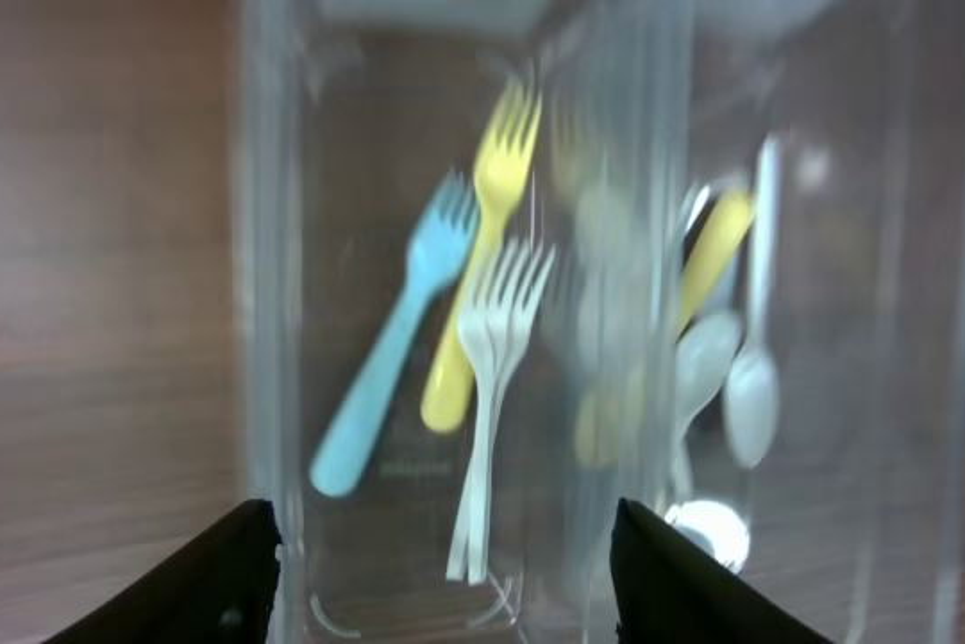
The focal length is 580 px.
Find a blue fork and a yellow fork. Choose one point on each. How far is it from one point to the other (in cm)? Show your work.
Blue fork: pixel (440, 242), depth ≈ 27.1 cm
Yellow fork: pixel (511, 127), depth ≈ 27.5 cm
Difference across the image ≈ 6.4 cm
Depth difference = 27.5 - 27.1 = 0.4 cm
Total distance = sqrt(difference across the image^2 + depth difference^2) = sqrt(6.4^2 + 0.4^2) = 6.4 cm
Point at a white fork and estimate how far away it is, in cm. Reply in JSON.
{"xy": [504, 294], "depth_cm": 28.0}
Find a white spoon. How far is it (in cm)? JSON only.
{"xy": [755, 378], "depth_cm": 29.8}
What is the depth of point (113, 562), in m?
0.257
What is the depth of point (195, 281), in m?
0.255
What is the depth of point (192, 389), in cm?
25.8
